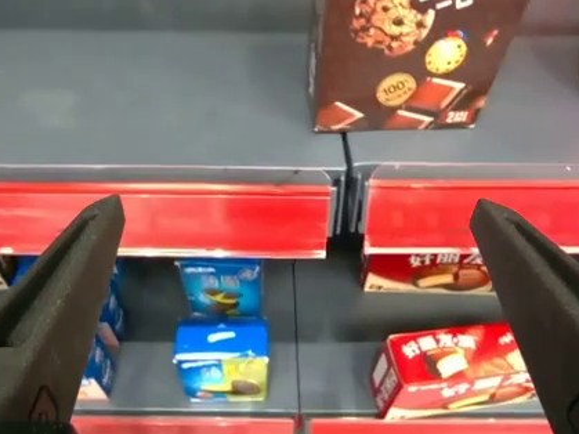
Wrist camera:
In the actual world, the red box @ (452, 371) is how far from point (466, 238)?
29.5 cm
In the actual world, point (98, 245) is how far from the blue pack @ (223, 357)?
39.9 cm
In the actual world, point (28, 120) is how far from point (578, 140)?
30.8 cm
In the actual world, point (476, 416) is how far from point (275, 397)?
25.1 cm
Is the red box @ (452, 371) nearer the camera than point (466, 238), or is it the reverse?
point (466, 238)
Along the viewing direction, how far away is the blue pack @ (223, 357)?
47.4 cm
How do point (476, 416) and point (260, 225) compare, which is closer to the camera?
point (260, 225)
